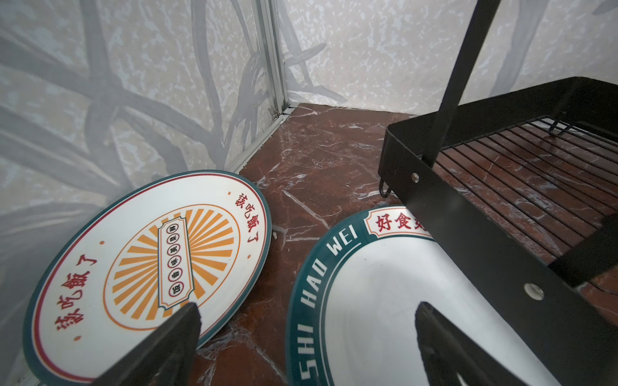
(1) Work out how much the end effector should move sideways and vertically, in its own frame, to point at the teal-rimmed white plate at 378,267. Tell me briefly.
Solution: Shift 2.4 inches to the right and 1.9 inches down.
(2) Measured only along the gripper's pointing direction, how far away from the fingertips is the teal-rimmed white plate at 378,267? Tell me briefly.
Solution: Looks like 2.9 inches.
